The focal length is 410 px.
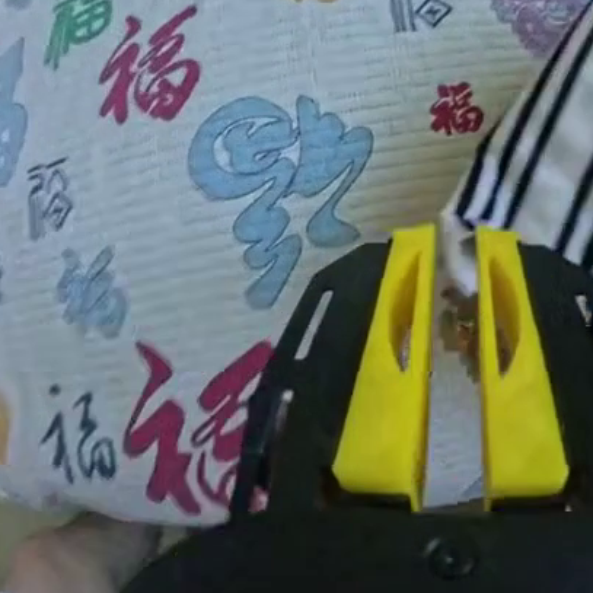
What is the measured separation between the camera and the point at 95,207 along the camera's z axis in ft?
1.227

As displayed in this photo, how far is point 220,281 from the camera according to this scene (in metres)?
0.359

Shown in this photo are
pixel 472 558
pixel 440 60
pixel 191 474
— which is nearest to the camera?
pixel 472 558

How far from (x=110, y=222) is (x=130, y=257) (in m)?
0.037

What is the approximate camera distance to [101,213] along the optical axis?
37.3cm

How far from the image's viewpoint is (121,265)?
1.230 feet

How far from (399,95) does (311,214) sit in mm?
124

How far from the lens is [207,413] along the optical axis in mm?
377

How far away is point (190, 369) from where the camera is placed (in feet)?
1.231

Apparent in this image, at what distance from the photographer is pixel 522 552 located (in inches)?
1.71

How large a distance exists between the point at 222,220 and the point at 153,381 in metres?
0.157

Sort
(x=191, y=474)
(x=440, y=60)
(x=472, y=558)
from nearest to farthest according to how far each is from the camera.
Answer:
(x=472, y=558), (x=440, y=60), (x=191, y=474)

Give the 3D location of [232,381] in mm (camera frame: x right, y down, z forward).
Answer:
(-58, 72, 368)

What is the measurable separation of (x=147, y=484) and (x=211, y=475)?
7.6 centimetres

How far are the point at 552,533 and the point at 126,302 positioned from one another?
0.385 metres

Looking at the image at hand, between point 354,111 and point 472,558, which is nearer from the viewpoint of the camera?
point 472,558

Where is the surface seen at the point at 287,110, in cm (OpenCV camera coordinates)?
(-1.5, -15.1, 32.9)

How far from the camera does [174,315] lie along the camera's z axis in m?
0.371

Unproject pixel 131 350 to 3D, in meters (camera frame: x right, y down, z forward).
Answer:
(-0.153, 0.050, 0.385)

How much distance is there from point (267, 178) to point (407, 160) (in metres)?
0.116

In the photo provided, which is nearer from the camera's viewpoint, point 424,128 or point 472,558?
point 472,558

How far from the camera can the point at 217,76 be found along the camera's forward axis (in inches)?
13.35

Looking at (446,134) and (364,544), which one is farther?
(446,134)
